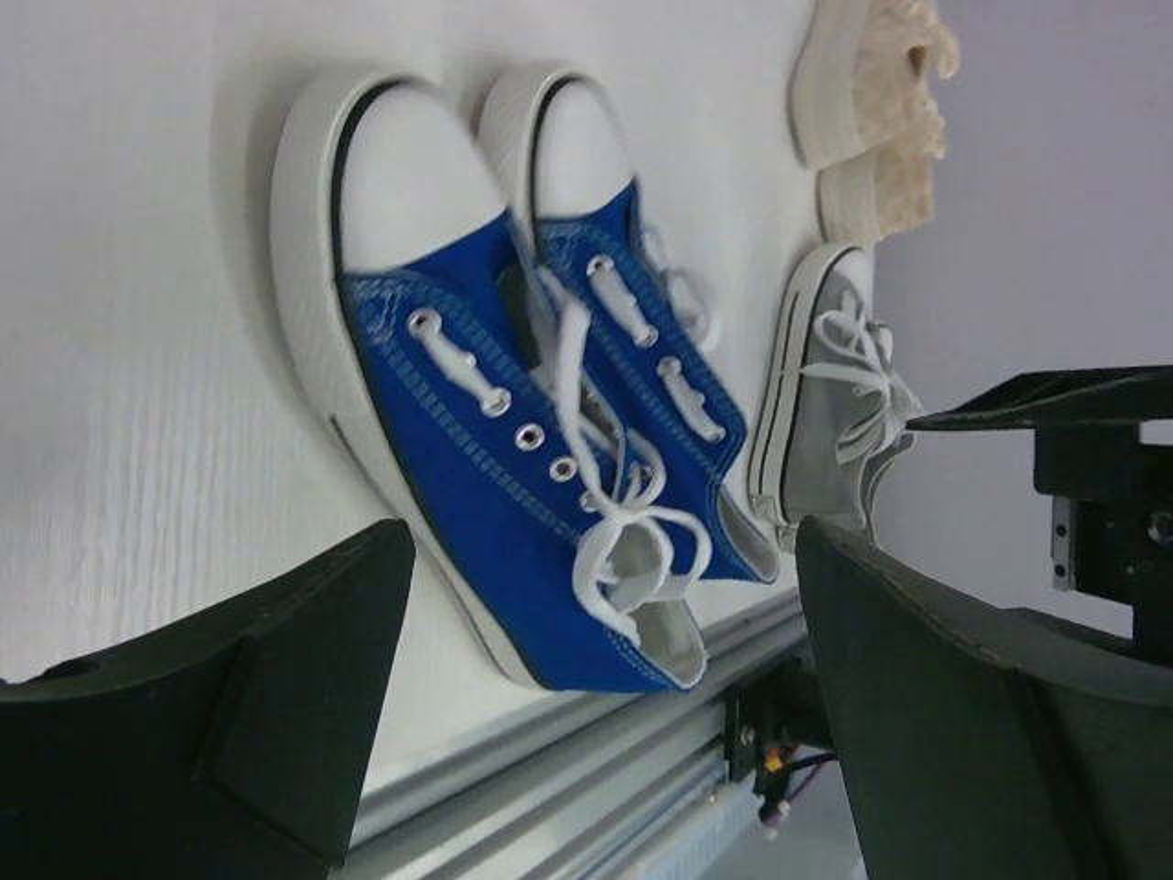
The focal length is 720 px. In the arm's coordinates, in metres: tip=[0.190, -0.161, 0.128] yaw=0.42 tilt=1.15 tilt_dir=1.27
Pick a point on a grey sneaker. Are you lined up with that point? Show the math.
Grey sneaker: at (836, 407)
Where the gripper would land if lowered straight down: (264, 479)
Error right in the image ≈ 0.418 m
Error up in the image ≈ 0.002 m
Image right, in the arm's axes = (cos(yaw), sin(yaw)) = (cos(0.42), sin(0.42)) = (0.913, 0.408)
Image up, in the arm's axes = (-sin(yaw), cos(yaw)) = (-0.408, 0.913)
Move = error right × image right + error up × image up = 0.418 × (0.913, 0.408) + 0.002 × (-0.408, 0.913) = (0.381, 0.172) m
Goal = tip + move = (0.190, -0.161) + (0.381, 0.172) = (0.571, 0.011) m
Length of the move = √(0.381² + 0.172²) = 0.418 m
Lined up (within 0.02 m)? 0.418 ≥ 0.02, so no
